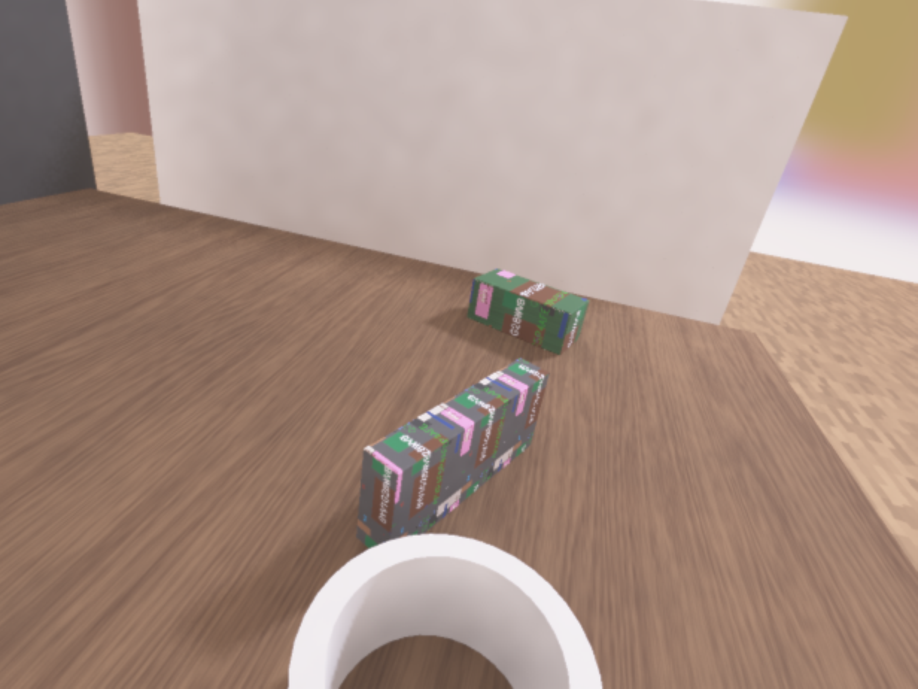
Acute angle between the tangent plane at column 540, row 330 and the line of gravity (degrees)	0°
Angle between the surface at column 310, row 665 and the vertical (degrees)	90°
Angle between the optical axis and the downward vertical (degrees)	62°
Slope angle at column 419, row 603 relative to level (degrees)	90°
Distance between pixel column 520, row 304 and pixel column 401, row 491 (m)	0.271 m
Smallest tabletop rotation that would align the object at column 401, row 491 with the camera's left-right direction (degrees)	52°
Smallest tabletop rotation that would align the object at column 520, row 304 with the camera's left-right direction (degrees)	33°
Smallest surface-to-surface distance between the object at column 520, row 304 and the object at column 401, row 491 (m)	0.133 m
